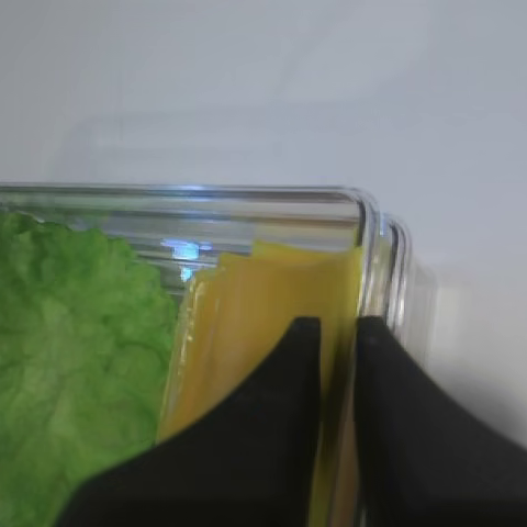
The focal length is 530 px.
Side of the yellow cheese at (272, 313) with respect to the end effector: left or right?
left

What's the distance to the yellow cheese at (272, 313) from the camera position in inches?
7 in

